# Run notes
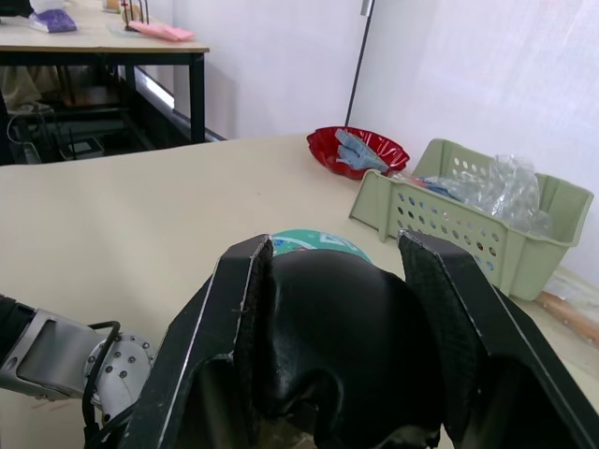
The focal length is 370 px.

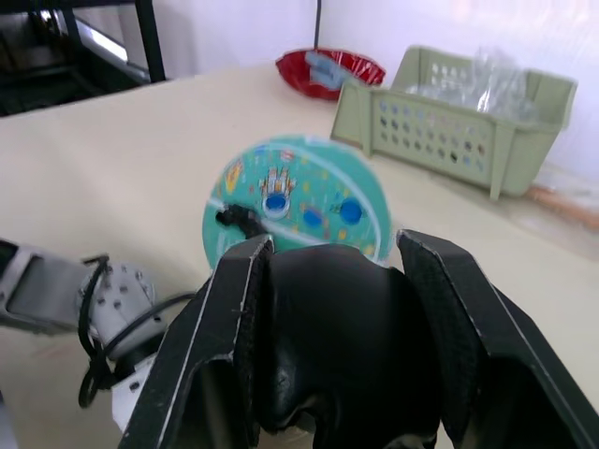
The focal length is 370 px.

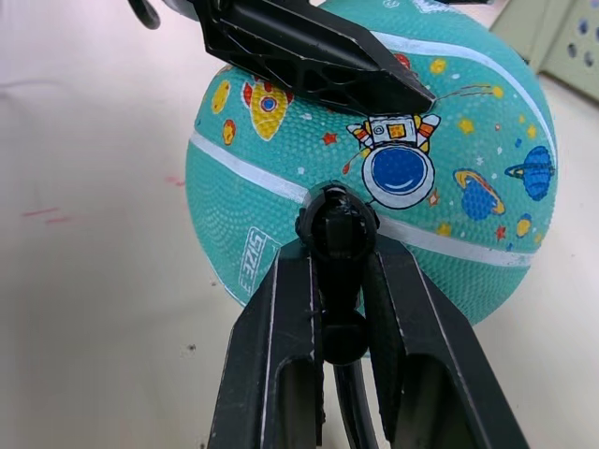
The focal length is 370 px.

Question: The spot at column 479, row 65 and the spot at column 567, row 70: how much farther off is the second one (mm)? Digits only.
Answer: 253

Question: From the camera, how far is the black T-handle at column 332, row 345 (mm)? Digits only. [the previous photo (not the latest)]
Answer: 67

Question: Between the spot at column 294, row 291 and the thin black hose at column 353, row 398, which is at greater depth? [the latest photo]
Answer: thin black hose at column 353, row 398

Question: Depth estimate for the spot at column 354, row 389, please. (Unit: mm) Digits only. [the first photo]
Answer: 62

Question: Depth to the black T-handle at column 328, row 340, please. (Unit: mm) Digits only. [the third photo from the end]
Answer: 66

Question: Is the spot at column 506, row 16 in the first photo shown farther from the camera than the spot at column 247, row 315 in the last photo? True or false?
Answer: True

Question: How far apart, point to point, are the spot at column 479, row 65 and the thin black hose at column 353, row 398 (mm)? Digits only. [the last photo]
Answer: 108

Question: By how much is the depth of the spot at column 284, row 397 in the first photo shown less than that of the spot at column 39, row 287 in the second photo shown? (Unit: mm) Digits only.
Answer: 205

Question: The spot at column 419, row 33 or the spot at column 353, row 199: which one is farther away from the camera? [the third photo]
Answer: spot at column 419, row 33

